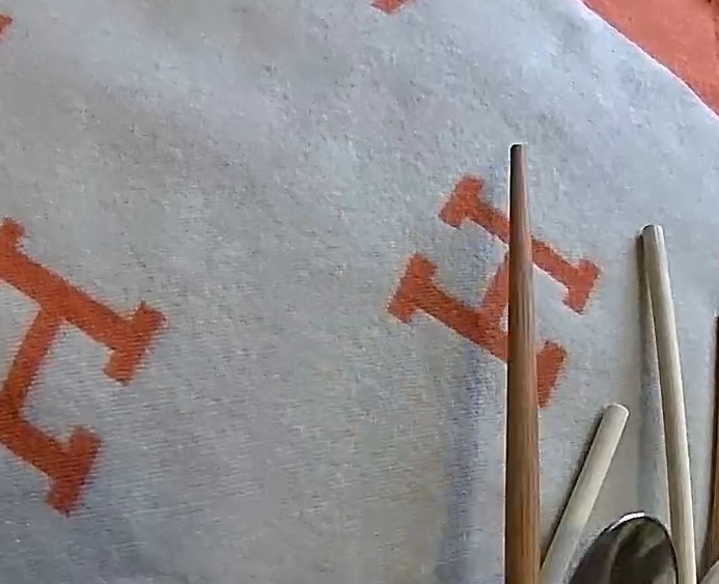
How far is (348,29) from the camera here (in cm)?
17.0

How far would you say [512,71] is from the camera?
181 millimetres

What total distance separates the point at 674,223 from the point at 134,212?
153mm

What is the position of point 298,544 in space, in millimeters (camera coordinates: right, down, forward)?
(-14, 50, 123)

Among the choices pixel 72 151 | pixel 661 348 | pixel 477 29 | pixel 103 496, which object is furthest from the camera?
pixel 477 29

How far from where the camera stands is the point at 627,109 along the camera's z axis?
192 millimetres

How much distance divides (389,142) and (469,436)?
7.6 cm

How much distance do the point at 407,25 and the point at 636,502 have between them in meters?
0.148

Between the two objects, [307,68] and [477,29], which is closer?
[307,68]

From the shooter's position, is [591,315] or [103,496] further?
[591,315]

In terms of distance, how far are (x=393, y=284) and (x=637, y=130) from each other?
0.104 metres

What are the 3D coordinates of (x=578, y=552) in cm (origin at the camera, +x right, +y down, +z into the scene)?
(5.2, 6.2, 13.8)

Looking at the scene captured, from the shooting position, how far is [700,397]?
16.3cm

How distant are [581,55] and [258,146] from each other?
112 millimetres

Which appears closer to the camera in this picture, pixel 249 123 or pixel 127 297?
pixel 127 297

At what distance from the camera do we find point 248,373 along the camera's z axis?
0.434ft

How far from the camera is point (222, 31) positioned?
15.9 cm

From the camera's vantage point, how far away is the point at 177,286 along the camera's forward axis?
0.441 ft

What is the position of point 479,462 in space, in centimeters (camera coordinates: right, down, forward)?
(2.7, 3.8, 13.9)

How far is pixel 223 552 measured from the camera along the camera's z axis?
0.118 m

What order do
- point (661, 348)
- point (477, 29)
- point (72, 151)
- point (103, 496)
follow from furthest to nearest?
1. point (477, 29)
2. point (661, 348)
3. point (72, 151)
4. point (103, 496)

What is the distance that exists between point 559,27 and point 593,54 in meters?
0.015

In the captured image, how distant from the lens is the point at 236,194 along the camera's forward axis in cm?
14.5
